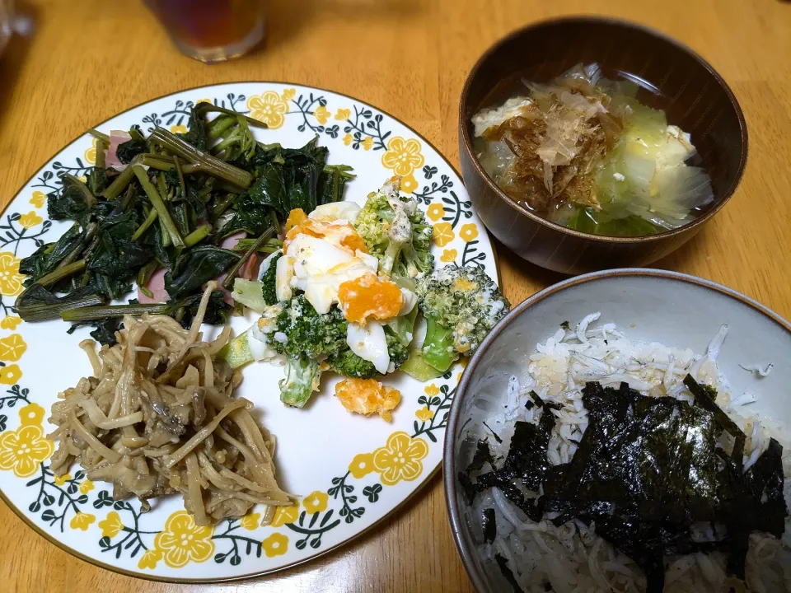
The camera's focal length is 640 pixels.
What's the brown soup bowl @ 659,88's width in mm?
approx. 118 millimetres
What would you say the width of the broccoli floret @ 457,312 is in mm?
approx. 44 millimetres
Distance from the broccoli floret @ 457,312 to the brown soup bowl @ 659,88 in mm?
approx. 141 millimetres
